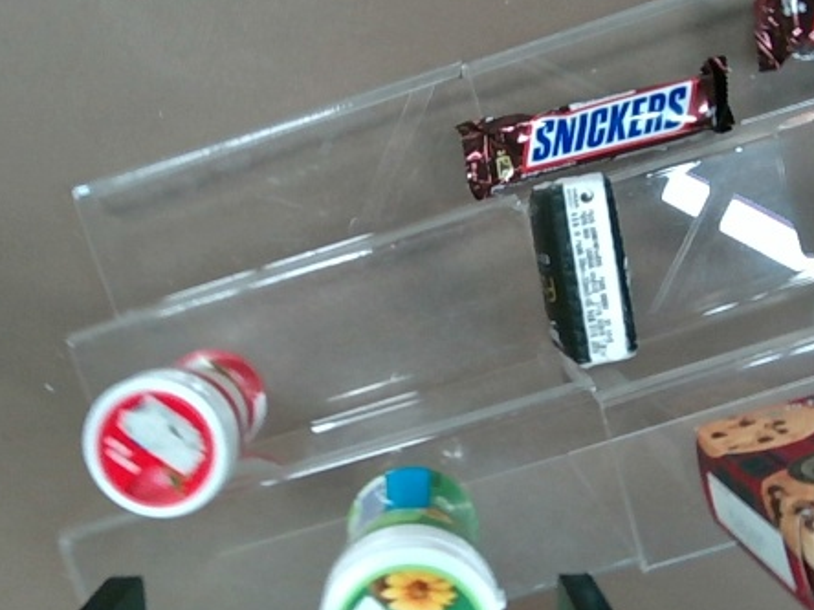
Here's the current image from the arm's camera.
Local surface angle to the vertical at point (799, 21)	58 degrees
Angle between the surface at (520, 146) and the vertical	70 degrees
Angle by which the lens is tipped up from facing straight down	4 degrees
